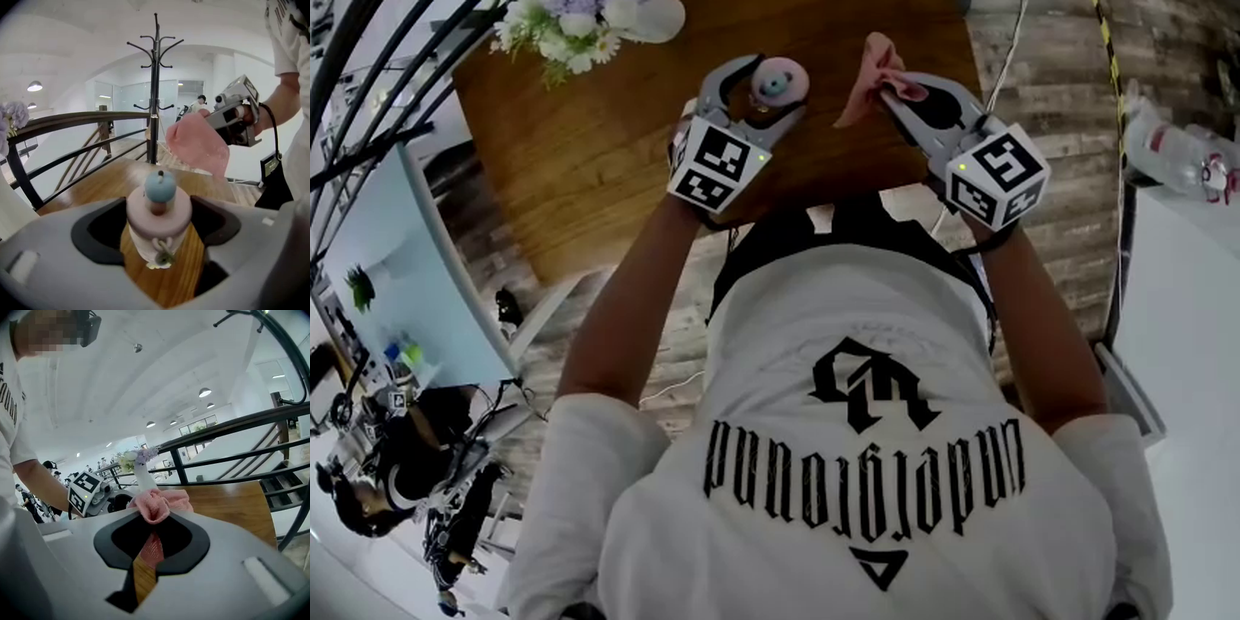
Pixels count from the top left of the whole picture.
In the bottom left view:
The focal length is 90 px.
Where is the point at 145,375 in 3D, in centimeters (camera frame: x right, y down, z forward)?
(-34.2, -310.1, 237.1)

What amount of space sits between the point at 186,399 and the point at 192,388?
0.979m

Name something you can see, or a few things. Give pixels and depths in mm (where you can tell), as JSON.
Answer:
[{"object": "vase", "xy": [144, 472], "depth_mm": 406}, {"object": "cloth", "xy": [155, 505]}]

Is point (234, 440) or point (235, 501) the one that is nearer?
point (235, 501)

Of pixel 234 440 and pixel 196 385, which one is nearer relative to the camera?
pixel 234 440

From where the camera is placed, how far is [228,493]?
33.4 cm

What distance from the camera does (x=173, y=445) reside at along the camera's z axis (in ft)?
2.266

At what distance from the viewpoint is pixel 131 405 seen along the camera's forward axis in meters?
3.855

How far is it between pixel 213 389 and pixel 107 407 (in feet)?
18.156

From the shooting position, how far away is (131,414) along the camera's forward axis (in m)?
4.692

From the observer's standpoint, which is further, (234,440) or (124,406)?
(124,406)

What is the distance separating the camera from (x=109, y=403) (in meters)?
3.100

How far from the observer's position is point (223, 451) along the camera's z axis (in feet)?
5.488

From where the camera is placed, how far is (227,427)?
42.9 cm

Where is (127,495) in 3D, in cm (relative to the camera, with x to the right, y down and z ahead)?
(-7.9, 8.8, 25.8)

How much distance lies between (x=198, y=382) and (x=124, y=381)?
134.70 inches

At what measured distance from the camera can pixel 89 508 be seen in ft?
0.548

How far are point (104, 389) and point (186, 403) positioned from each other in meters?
4.857
